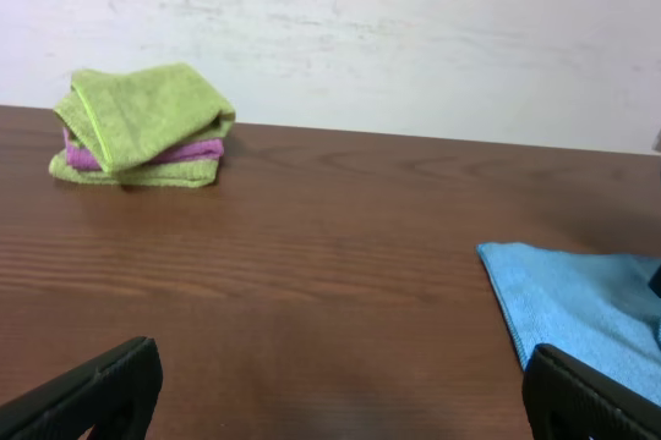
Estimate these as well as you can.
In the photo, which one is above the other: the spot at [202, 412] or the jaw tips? the jaw tips
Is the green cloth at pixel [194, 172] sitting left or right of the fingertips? left
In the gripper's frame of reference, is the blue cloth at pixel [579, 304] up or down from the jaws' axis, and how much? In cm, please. 15 cm down
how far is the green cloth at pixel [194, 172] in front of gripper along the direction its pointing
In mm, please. approximately 344 mm
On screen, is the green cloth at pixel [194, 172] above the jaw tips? yes
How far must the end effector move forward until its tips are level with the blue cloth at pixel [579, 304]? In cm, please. approximately 22 cm
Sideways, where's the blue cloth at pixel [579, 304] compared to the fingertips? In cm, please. 22 cm right
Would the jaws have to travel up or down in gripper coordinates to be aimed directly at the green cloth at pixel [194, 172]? down
